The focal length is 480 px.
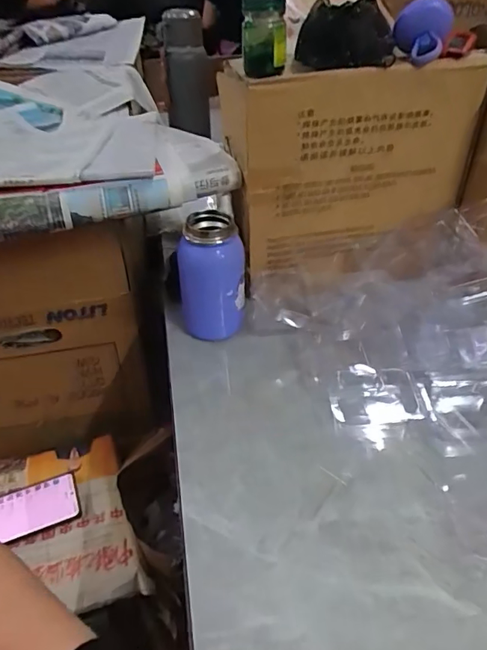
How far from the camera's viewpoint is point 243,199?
570 mm

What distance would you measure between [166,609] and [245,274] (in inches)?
20.46

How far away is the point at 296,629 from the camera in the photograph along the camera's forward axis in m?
0.35

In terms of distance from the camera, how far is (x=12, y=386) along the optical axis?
0.76m

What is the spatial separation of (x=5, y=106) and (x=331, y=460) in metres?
0.81

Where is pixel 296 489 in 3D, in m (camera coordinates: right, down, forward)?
(0.048, 0.146, 0.432)

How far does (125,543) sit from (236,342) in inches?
13.20

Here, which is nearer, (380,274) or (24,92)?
(380,274)

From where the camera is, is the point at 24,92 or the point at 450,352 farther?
the point at 24,92

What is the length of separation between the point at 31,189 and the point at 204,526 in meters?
0.39

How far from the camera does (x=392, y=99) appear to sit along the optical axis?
52.7cm

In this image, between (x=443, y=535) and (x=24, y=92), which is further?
(x=24, y=92)

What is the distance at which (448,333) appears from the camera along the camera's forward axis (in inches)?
22.19

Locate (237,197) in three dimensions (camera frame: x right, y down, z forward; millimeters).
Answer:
(-8, -153, 581)

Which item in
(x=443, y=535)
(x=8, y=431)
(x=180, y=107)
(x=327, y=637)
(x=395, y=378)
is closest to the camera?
(x=327, y=637)

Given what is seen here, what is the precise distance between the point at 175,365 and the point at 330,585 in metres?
0.29

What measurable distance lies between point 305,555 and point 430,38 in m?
0.53

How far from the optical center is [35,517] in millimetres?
694

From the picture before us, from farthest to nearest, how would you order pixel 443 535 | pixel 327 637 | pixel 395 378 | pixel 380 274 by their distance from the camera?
pixel 380 274, pixel 395 378, pixel 443 535, pixel 327 637

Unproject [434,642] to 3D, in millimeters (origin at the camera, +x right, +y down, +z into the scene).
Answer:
(134, 223, 339)

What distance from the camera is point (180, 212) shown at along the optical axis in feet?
2.48

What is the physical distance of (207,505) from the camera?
1.375ft

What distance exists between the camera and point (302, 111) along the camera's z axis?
507mm
